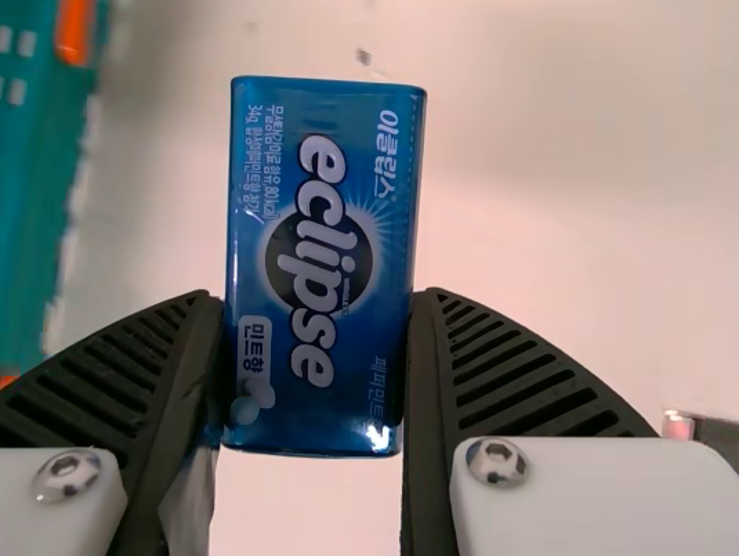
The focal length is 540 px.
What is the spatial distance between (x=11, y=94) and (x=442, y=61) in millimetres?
216

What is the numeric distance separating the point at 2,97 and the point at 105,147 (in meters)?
0.056

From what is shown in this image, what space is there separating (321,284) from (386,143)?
0.031m

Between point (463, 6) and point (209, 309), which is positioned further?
point (463, 6)

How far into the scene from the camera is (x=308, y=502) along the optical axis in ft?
0.886

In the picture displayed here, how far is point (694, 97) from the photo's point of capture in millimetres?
285

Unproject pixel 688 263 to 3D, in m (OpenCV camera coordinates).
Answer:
(0.168, -0.008, 0.287)

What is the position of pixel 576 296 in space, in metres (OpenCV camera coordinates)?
(0.107, 0.009, 0.281)

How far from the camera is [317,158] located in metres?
0.105

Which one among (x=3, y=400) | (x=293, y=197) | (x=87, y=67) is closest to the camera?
(x=3, y=400)

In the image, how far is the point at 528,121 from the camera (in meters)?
0.277

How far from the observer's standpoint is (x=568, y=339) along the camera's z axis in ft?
0.923

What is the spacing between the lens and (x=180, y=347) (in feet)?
0.329

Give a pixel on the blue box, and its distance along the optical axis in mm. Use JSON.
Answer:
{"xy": [322, 266], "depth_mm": 108}

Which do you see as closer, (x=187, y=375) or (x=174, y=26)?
(x=187, y=375)

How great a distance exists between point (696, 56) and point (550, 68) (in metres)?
0.081

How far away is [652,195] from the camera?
11.19 inches

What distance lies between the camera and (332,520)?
271 millimetres
